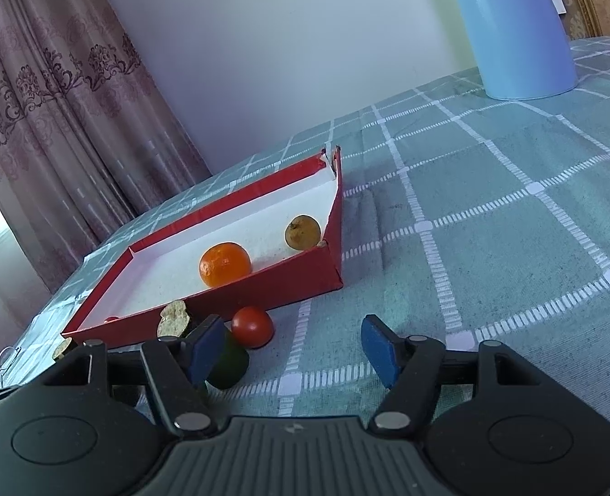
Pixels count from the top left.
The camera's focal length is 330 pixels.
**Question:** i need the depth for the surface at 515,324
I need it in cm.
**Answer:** 13.3 centimeters

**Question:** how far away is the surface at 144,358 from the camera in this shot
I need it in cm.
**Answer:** 7.9 centimeters

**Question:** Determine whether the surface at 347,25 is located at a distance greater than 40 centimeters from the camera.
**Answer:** Yes

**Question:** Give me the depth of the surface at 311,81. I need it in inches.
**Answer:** 42.7 inches

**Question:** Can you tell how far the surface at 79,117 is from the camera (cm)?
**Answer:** 96.9 centimeters

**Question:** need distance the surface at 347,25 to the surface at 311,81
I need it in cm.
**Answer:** 24.2 centimeters

